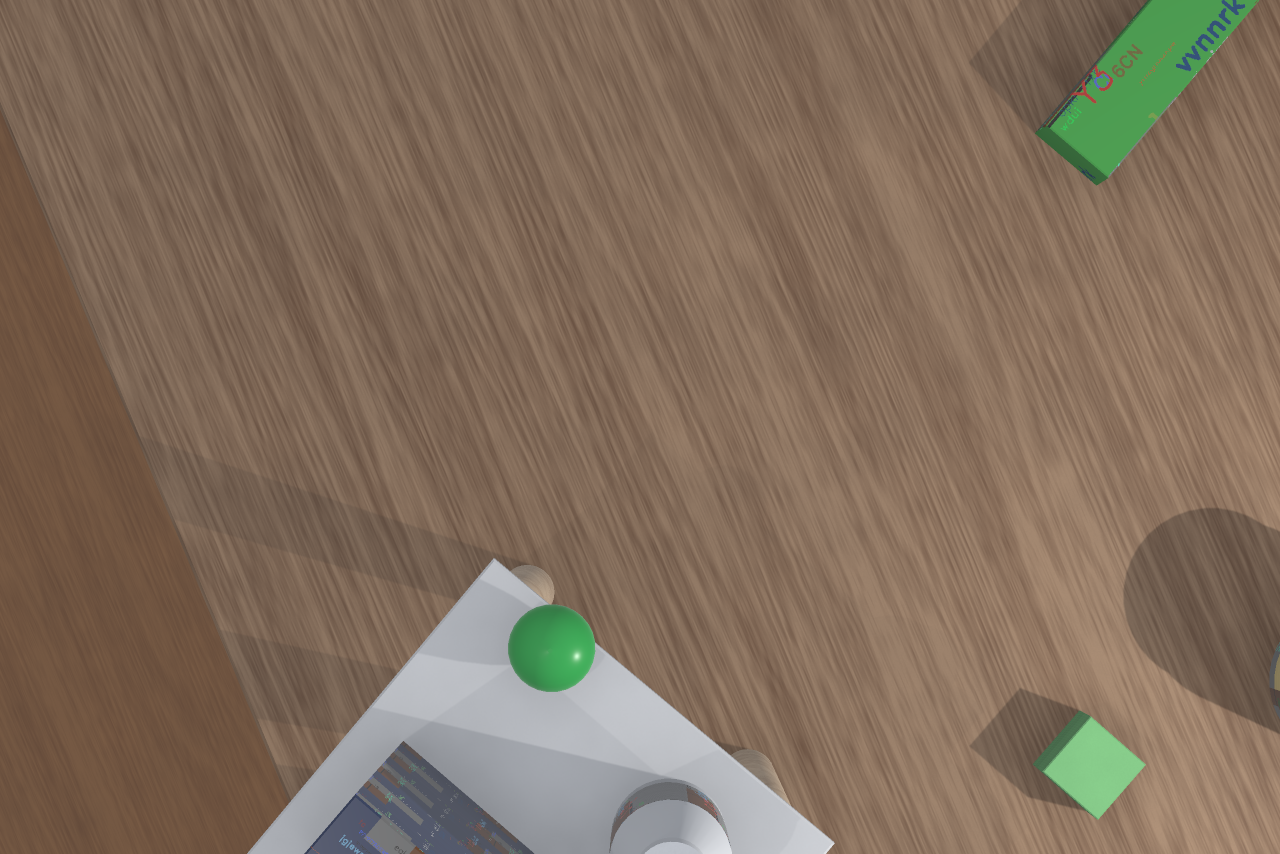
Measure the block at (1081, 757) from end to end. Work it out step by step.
Actual size ≈ 4.4 cm
Opposite edges: (1057, 736), (1121, 792)
Size in pixels = √((1121 - 1057)² + (792 - 736)²) = 85 px
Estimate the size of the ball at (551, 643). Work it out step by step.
Actual size ≈ 3.7 cm
Opposite edges: (551, 604), (551, 691)
Size in pixels = 691 - 604 = 87 px
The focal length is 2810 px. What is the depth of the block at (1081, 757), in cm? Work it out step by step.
Depth = focal length · actual size / size in pixels = 2810 · 4.4 / 85 = 145.5 cm
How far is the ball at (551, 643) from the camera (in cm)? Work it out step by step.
Depth = focal length · actual size / size in pixels = 2810 · 3.7 / 87 = 119.5 cm
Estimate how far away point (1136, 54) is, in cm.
148.3
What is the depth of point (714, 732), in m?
1.517
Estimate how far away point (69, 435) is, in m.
2.367
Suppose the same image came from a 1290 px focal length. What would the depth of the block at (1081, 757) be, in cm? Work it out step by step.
Depth = focal length · actual size / size in pixels = 1290 · 4.4 / 85 = 66.8 cm
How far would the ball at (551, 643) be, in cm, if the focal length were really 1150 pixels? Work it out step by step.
Depth = focal length · actual size / size in pixels = 1150 · 3.7 / 87 = 48.9 cm
